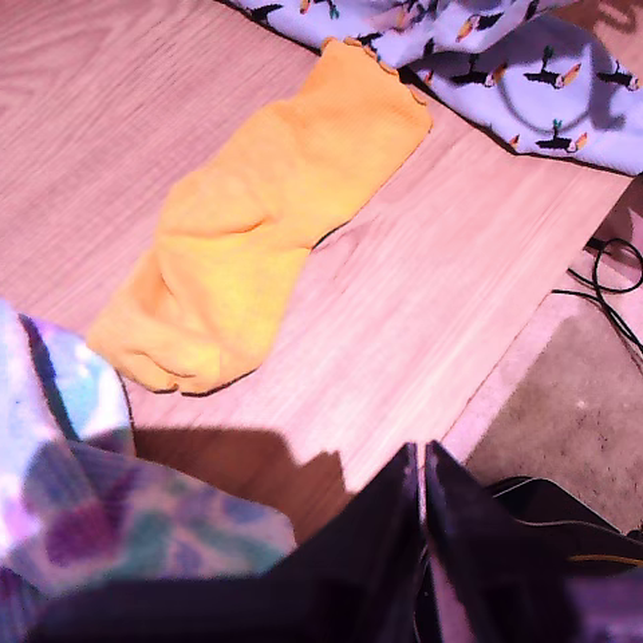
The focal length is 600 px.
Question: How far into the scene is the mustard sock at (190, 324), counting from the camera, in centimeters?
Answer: around 25.2cm

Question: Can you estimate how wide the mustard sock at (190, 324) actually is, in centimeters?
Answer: around 6.8cm

